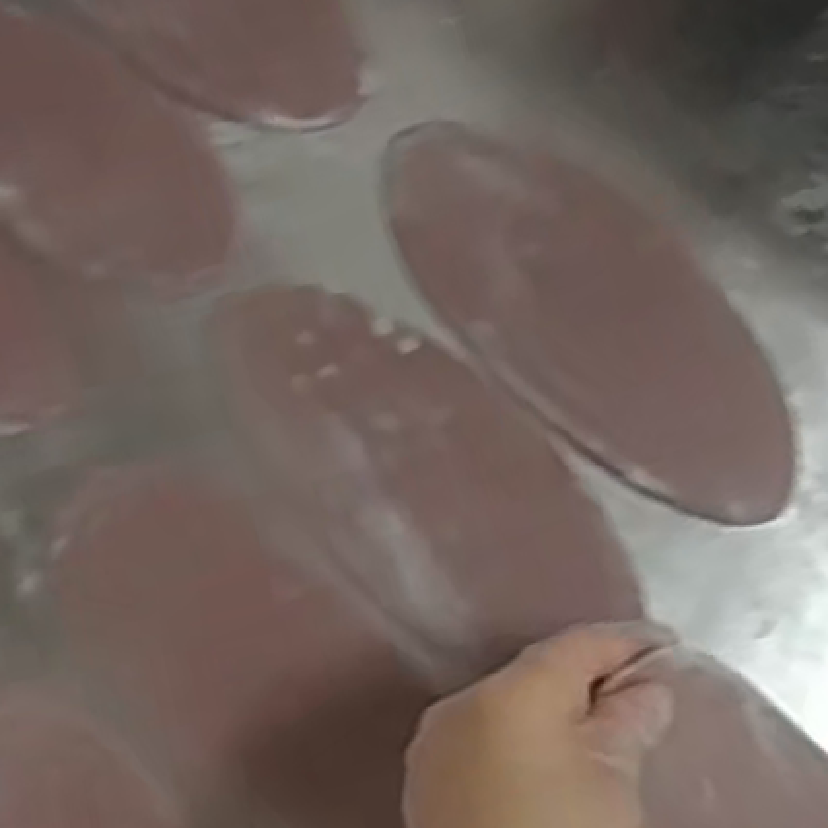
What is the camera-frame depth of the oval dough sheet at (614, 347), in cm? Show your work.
Opposite edges: (403, 129), (784, 510)
True span parallel to the image plane ≈ 21.9 cm
Apparent span = √((784 − 403)² + (510 − 129)²) = 539 px
Focal length ≈ 1310 px
Depth = focal length × true span / apparent span = 1310 × 21.9 / 539 = 53.2 cm
